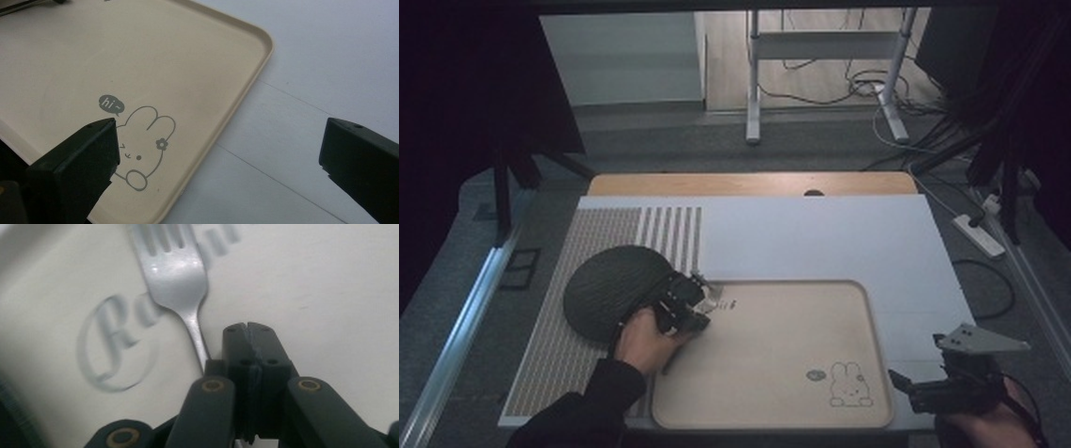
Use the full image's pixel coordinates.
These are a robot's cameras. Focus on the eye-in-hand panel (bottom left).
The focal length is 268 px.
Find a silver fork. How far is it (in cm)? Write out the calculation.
Position in the image: (179, 266)
Edges: (153, 300), (207, 285)
Span in pixels = √((207 − 153)² + (300 − 285)²) = 56 px
True span ≈ 2.2 cm
Depth = focal length × true span / span in pixels = 268 × 2.2 / 56 = 10.5 cm
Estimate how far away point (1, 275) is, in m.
0.10
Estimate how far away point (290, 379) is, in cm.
8.4
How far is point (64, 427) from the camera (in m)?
0.10
